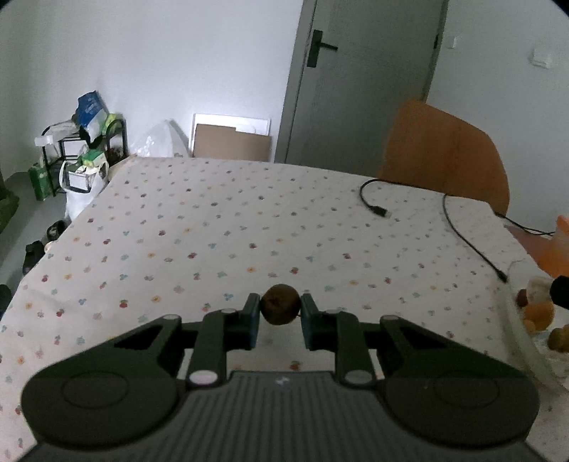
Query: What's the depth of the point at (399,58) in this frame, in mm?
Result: about 1179 millimetres
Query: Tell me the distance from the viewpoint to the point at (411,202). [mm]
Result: about 373 millimetres
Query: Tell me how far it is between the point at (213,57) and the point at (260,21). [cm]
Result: about 33.0 centimetres
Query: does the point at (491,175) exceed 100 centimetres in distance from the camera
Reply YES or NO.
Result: NO
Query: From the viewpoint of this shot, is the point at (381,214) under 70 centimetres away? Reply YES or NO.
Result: YES
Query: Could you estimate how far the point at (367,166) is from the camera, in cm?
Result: about 161.2 centimetres
